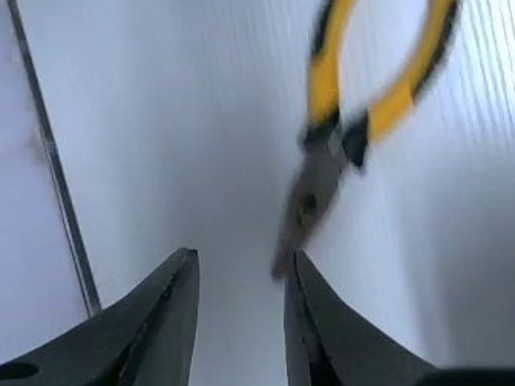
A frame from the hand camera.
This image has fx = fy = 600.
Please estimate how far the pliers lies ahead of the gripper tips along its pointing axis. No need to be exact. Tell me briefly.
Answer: It's 11cm.
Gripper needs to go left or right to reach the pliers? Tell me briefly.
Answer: Right, as far as I can tell.
